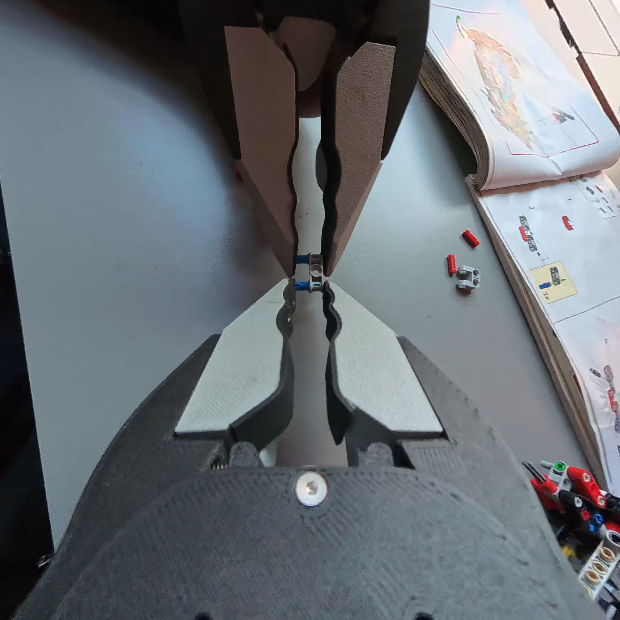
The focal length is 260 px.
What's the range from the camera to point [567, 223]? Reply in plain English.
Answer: Point [567, 223] has a depth from the camera of 23.8 cm.
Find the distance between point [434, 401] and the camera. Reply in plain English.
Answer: In camera coordinates, point [434, 401] has a depth of 7.2 cm.
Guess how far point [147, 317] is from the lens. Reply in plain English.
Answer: The distance from the camera to point [147, 317] is 14.0 cm.
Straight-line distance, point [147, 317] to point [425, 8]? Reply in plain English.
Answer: Point [147, 317] and point [425, 8] sit about 18.3 cm from each other.
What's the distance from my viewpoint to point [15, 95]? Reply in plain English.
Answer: Measured from the camera, point [15, 95] is 14.7 cm away.
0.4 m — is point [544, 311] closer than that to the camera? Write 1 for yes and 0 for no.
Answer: 1
